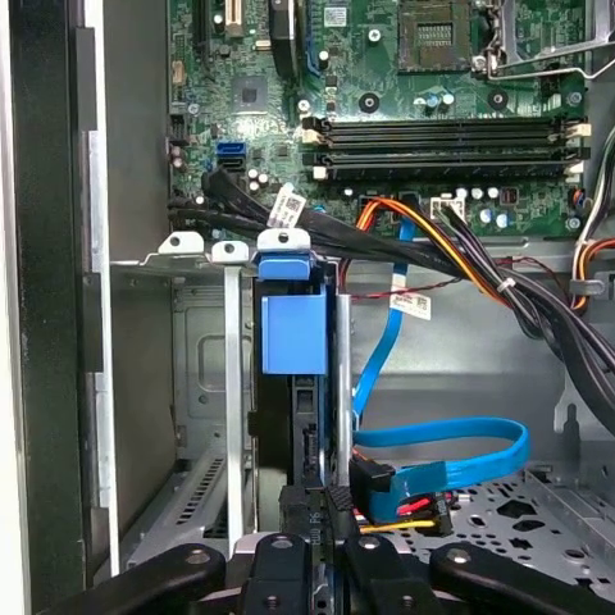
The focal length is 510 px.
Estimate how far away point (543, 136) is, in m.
0.288
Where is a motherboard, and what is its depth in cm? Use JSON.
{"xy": [347, 101], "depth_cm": 30.2}
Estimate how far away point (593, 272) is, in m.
0.275
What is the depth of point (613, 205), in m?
0.304
